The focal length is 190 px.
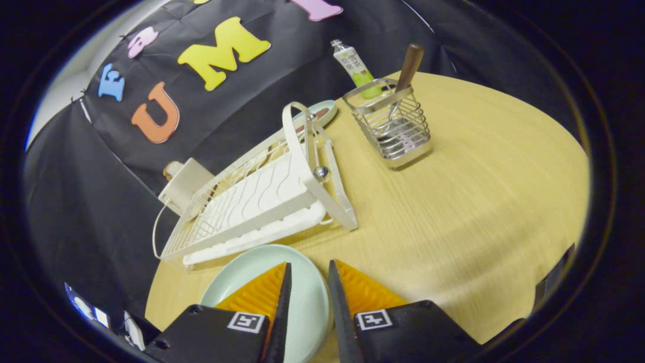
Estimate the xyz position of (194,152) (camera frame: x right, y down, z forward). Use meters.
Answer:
(-0.641, -0.177, 0.794)

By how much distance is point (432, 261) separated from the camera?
0.131 meters

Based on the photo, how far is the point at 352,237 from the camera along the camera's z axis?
0.199 m

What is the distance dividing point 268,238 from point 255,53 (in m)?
0.780

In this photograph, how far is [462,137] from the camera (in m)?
0.203

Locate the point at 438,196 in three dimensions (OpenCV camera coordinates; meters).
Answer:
(0.123, 0.016, 0.175)

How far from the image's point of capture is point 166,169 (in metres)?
0.515

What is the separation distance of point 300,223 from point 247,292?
10.9cm

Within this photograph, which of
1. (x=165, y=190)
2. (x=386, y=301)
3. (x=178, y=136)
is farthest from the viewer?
(x=178, y=136)

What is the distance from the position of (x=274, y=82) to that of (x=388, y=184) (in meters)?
0.683

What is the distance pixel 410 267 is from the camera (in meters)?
0.139

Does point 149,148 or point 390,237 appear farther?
point 149,148

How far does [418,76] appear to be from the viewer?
41.4cm

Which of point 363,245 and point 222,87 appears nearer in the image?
point 363,245

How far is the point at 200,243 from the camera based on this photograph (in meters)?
0.209

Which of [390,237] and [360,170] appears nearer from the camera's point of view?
[390,237]

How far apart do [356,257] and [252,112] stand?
767 mm

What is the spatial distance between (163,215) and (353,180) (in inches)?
43.27

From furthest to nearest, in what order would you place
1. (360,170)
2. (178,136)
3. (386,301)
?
1. (178,136)
2. (360,170)
3. (386,301)

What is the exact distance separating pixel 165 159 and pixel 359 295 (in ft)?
3.758

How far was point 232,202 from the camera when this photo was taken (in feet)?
1.385

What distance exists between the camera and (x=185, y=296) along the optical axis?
0.261 m

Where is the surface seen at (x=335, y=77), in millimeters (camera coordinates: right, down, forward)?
(61, -476, 658)
